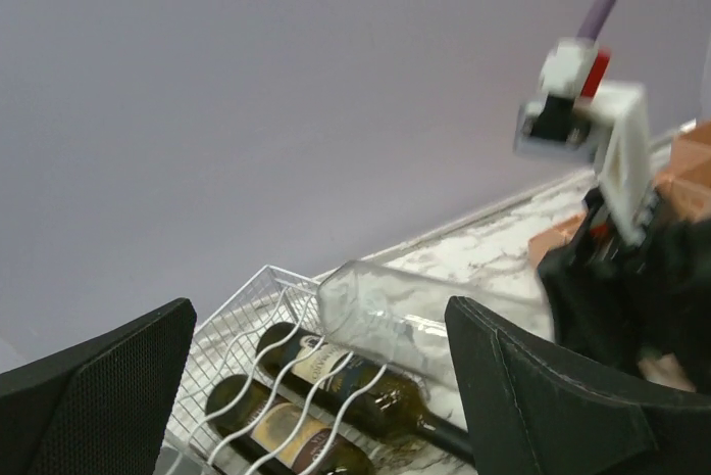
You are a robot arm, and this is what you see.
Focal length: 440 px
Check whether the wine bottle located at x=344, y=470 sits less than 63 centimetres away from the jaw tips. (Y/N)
Y
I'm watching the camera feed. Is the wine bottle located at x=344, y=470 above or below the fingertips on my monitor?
below
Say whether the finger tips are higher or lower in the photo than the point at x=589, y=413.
higher
